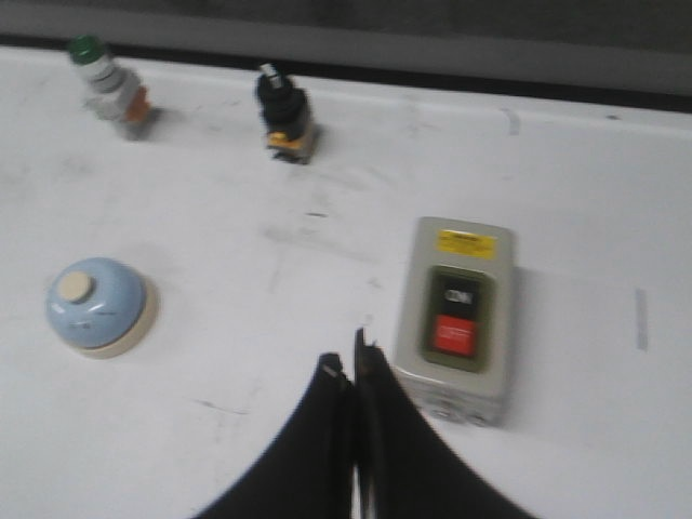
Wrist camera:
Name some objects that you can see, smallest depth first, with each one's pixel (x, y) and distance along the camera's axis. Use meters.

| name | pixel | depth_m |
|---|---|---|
| gray switch box | [452, 348] | 0.260 |
| clear bottle green cap | [84, 49] | 0.366 |

